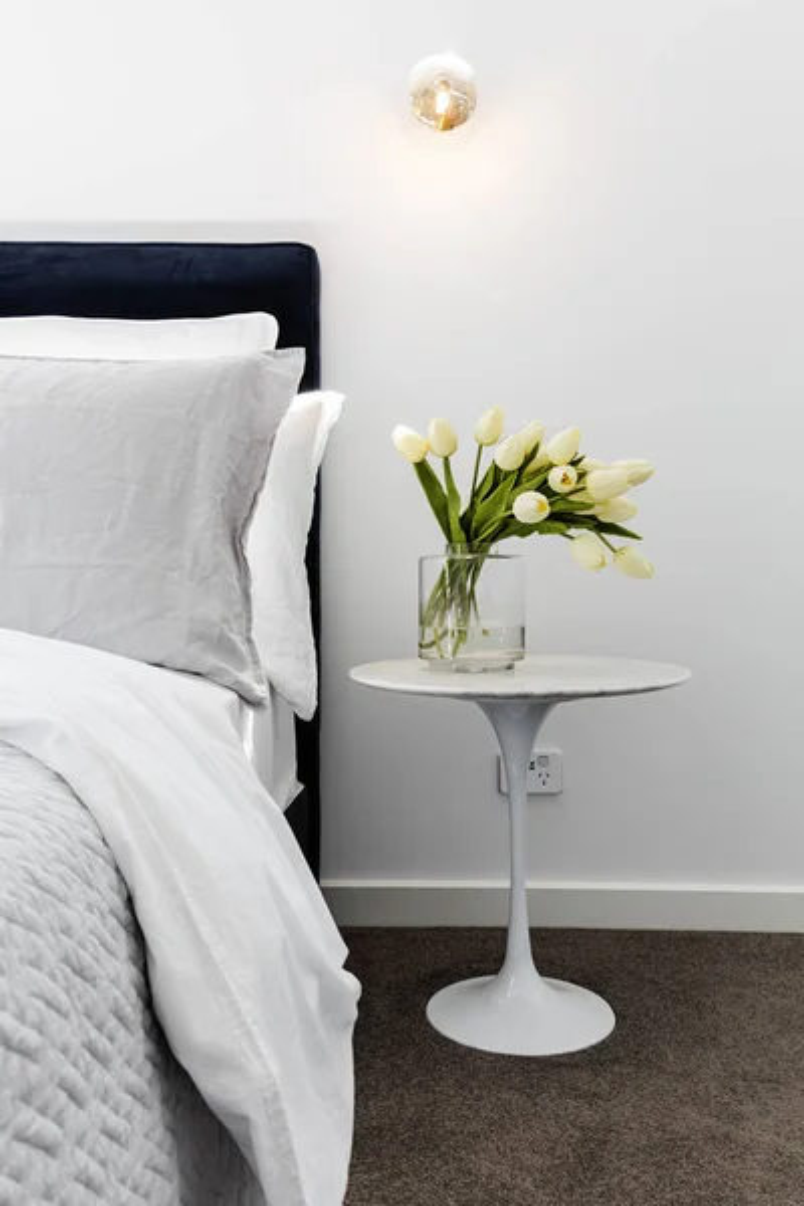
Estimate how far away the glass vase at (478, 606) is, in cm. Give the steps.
Edges: (471, 553), (471, 672)
True size ~ 17.9 cm
Size in pixels = 672 - 553 = 119 px
Focal length ~ 1140 px
Depth = focal length * true size / size in pixels = 1140 * 17.9 / 119 = 171.5 cm
